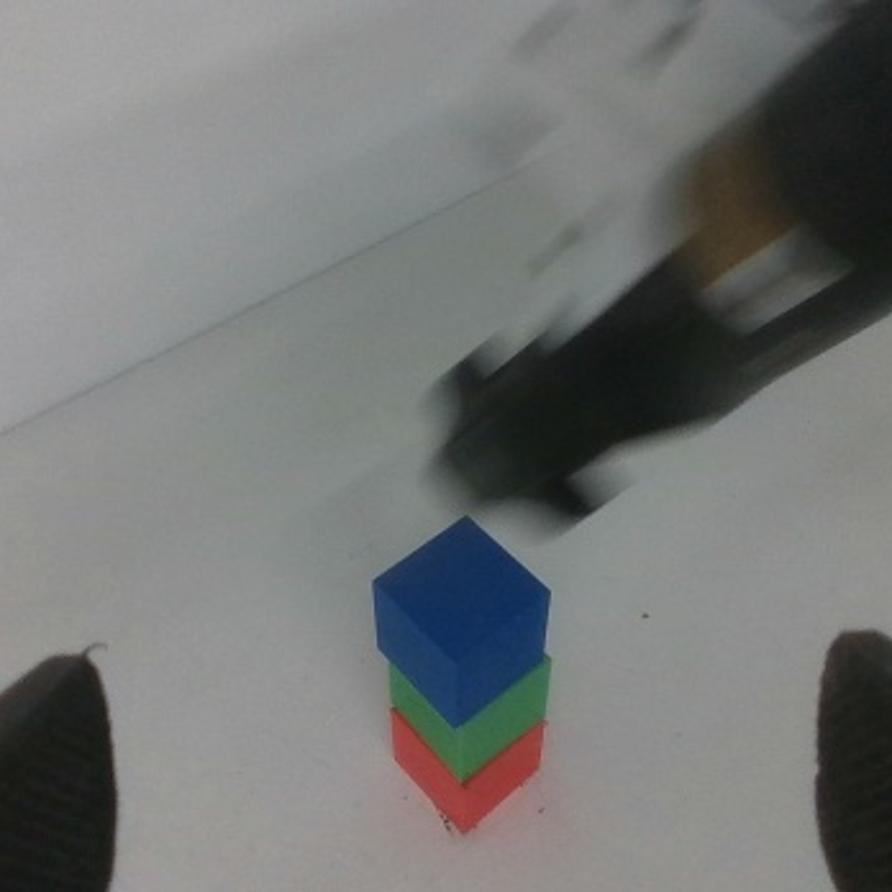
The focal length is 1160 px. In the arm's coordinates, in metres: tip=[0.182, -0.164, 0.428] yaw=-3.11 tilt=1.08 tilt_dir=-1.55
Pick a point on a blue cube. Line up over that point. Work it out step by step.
Blue cube: at (460, 595)
Where the gripper would land: below the image
Gap right in the image: about 0.012 m
Gap up in the image: about 0.191 m
Image right, in the arm's axes = (cos(yaw), sin(yaw)) = (cos(-3.11), sin(-3.11)) = (-1.000, -0.032)
Image up, in the arm's axes = (-sin(yaw), cos(yaw)) = (0.032, -1.000)
Move = gap right * image right + gap up * image up = 0.012 * (-1.000, -0.032) + 0.191 * (0.032, -1.000) = (-0.006, -0.191) m
Target = tip + move = (0.182, -0.164) + (-0.006, -0.191) = (0.176, -0.355) m
Length of the move = sqrt((-0.006)^2 + (-0.191)^2) = 0.191 m
Lined up before the move (within 0.02 m)? 0.191 >= 0.02, so no
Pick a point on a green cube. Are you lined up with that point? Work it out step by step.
Green cube: at (465, 747)
Where the gripper would land: below the image
Gap right in the image: about 0.015 m
Gap up in the image: about 0.163 m
Image right, in the arm's axes = (cos(yaw), sin(yaw)) = (cos(-3.11), sin(-3.11)) = (-1.000, -0.032)
Image up, in the arm's axes = (-sin(yaw), cos(yaw)) = (0.032, -1.000)
Move = gap right * image right + gap up * image up = 0.015 * (-1.000, -0.032) + 0.163 * (0.032, -1.000) = (-0.010, -0.163) m
Target = tip + move = (0.182, -0.164) + (-0.010, -0.163) = (0.172, -0.327) m
Length of the move = sqrt((-0.010)^2 + (-0.163)^2) = 0.163 m
Lined up (within 0.02 m)? 0.163 >= 0.02, so no
